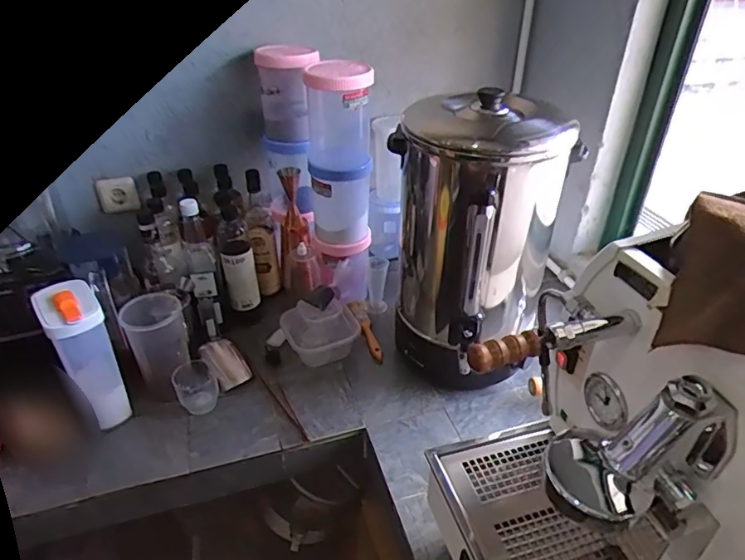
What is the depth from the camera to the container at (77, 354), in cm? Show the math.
Opposite edges: (55, 284), (122, 423)
Actual size parallel to the image plane ≈ 25.7 cm
Size in pixels = sqrt((122 - 55)^2 + (423 - 284)^2) = 154 px
Focal length ≈ 510 px
Depth = focal length * actual size / size in pixels = 510 * 25.7 / 154 = 85.1 cm
